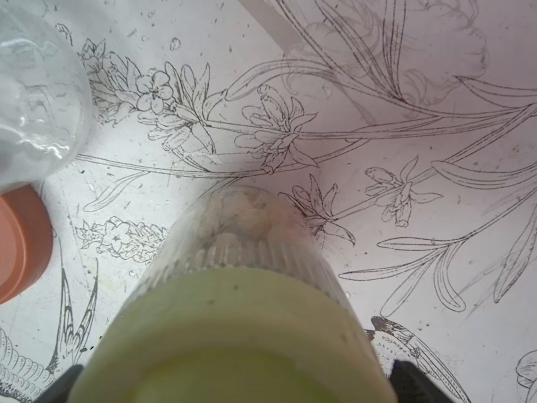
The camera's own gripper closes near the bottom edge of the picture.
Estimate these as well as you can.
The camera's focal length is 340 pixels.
The distance separating the green-lidded jar located at (233,395) from the fingertips is 3 cm.
